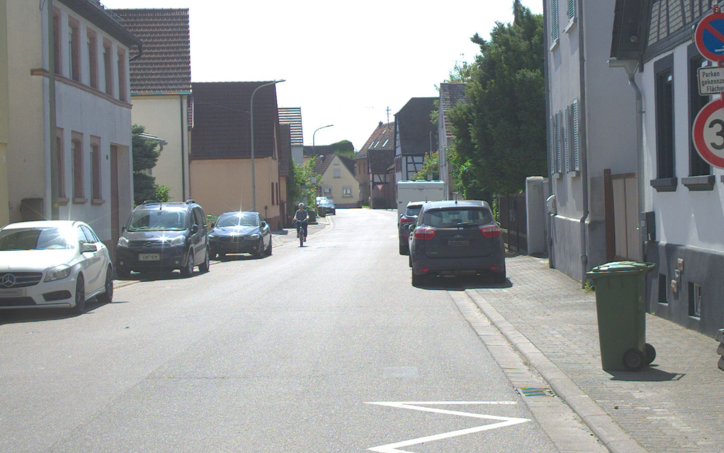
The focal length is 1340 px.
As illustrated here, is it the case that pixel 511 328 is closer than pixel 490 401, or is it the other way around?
pixel 490 401

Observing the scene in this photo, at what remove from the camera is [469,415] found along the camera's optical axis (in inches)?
386

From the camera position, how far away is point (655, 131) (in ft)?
56.9

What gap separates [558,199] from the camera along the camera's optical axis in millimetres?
28048

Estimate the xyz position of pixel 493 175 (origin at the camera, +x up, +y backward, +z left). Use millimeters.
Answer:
(1478, -39347, -3855)

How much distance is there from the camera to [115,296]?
2318 cm

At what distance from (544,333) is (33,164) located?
1686 cm

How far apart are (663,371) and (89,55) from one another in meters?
23.8

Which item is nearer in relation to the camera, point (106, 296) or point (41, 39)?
point (106, 296)

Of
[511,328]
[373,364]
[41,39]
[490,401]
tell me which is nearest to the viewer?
[490,401]

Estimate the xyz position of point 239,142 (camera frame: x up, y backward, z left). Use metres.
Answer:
(4.88, -79.06, 7.18)

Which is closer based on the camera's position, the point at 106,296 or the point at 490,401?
the point at 490,401

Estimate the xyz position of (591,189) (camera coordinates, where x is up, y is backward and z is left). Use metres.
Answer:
(0.64, -23.10, -3.96)

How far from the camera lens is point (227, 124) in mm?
79748

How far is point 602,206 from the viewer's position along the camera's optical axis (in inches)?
853

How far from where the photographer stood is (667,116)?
1658 centimetres

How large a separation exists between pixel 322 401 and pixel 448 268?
14463mm

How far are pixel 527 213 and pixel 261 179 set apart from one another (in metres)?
42.1

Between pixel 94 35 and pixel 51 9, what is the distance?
4040 millimetres

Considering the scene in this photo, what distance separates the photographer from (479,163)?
4783 centimetres

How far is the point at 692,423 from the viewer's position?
927cm

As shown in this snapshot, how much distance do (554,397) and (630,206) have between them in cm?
1030

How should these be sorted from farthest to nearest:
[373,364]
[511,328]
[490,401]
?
1. [511,328]
2. [373,364]
3. [490,401]
